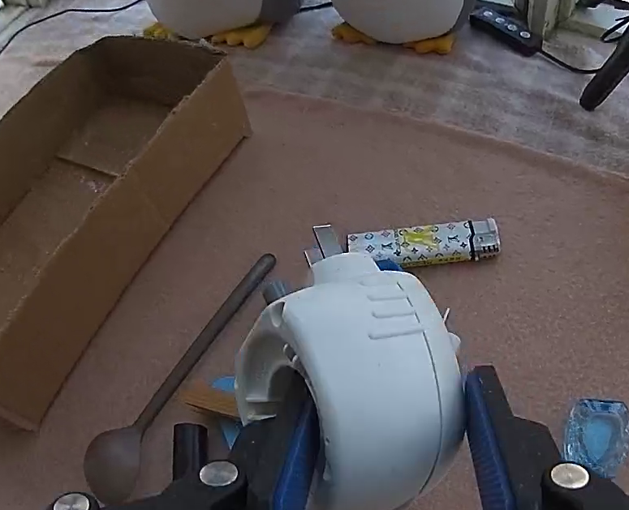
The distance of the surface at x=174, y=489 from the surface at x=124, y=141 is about 13.3 inches.
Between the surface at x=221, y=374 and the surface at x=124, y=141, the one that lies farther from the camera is the surface at x=124, y=141.
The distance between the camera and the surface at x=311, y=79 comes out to 14.8 inches.
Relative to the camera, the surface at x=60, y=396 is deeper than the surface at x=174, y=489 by 7.1 inches.
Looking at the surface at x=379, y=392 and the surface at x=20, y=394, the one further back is the surface at x=20, y=394.
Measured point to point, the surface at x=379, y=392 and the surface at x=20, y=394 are 8.6 inches apart.
